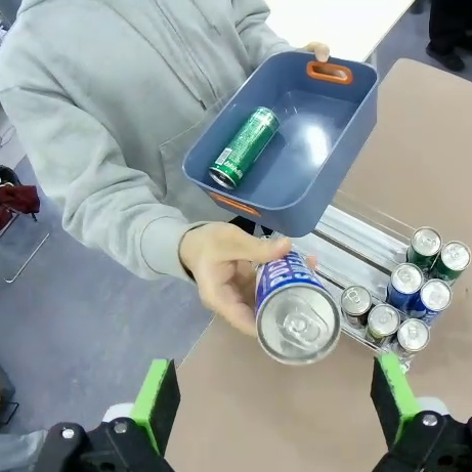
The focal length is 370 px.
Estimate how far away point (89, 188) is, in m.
0.47
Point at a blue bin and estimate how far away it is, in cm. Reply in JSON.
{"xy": [326, 113], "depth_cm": 58.3}
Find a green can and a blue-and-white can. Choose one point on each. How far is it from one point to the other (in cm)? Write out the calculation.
Green can: pixel (259, 128), depth ~ 54.2 cm
Blue-and-white can: pixel (408, 279), depth ~ 55.9 cm
Difference in the image plane ~ 33.0 cm
Depth difference = 55.9 - 54.2 = 1.7 cm
Straight-line distance = sqrt(difference in the image plane**2 + depth difference**2) = sqrt(33.0**2 + 1.7**2) = 33.0 cm
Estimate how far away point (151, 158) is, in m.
0.60
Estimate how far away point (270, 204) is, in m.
0.54
